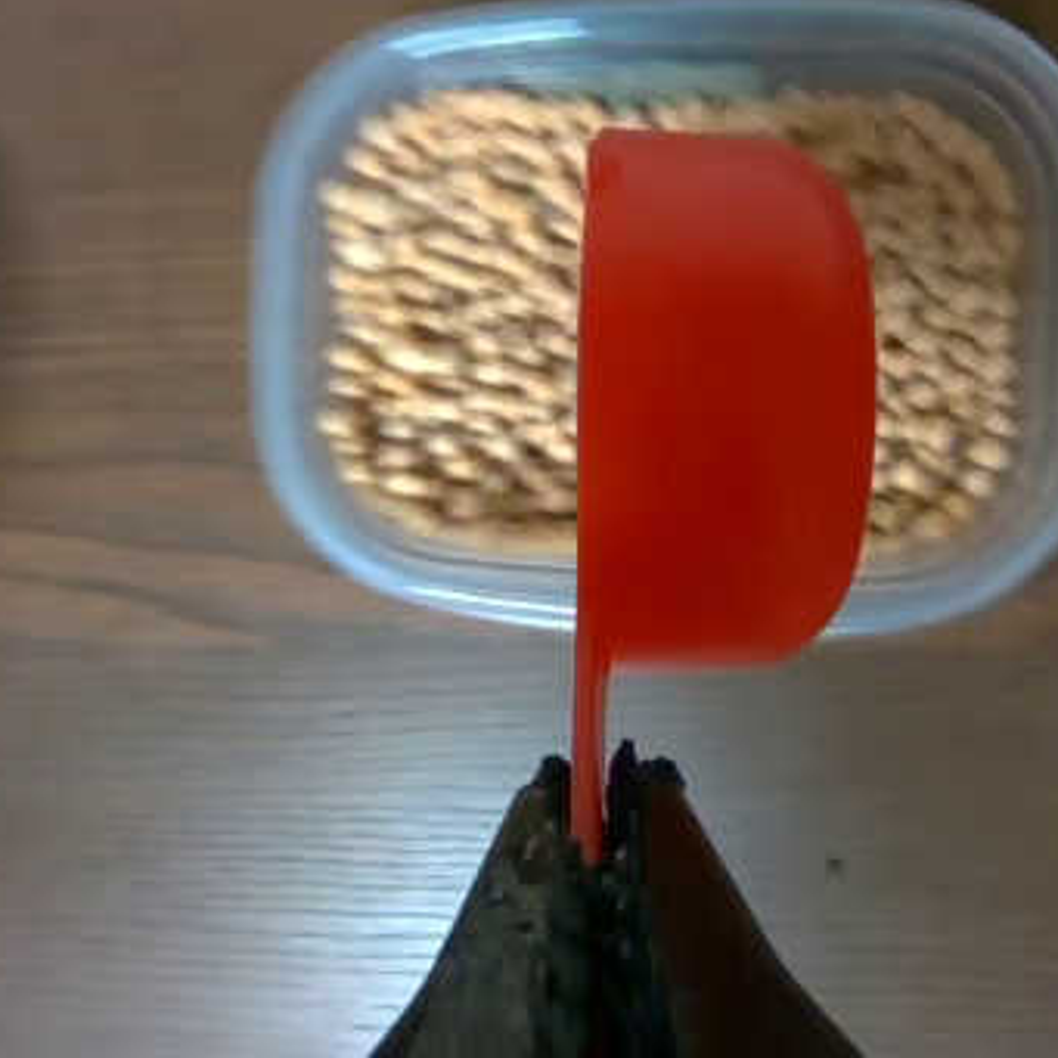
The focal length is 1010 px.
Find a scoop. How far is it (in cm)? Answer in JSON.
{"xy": [724, 318], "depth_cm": 9.2}
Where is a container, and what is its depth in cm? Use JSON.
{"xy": [705, 38], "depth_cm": 19.0}
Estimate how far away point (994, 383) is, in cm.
19.6
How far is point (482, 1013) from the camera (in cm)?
6.3
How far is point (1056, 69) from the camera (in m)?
0.18
